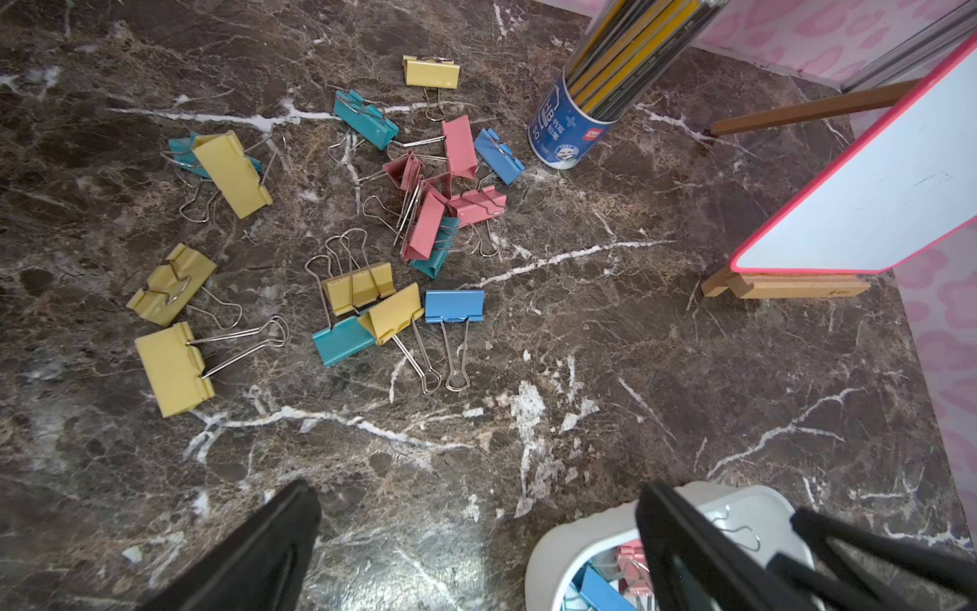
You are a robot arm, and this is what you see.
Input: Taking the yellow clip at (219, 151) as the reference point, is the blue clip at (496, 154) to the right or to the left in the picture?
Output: Right.
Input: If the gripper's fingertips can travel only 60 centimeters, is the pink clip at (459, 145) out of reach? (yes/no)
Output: No.
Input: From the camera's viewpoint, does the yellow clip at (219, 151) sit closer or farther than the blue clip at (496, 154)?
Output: Closer.
